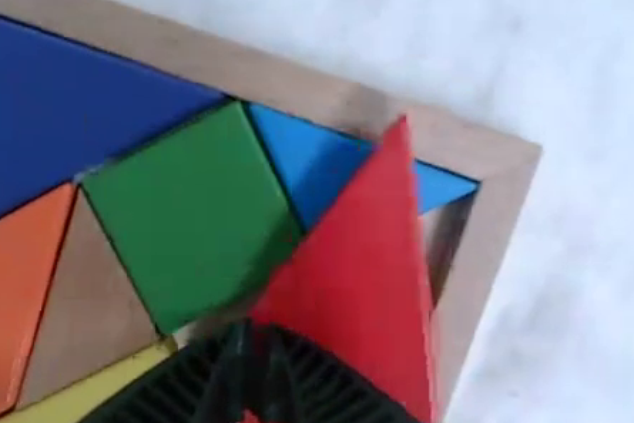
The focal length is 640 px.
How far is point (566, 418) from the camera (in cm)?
14.0
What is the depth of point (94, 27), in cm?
11.8
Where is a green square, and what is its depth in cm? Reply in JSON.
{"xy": [194, 214], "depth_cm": 12.3}
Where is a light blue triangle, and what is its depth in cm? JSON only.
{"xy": [315, 160], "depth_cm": 12.1}
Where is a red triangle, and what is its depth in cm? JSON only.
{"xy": [349, 291], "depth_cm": 11.5}
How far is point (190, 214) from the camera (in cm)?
12.3
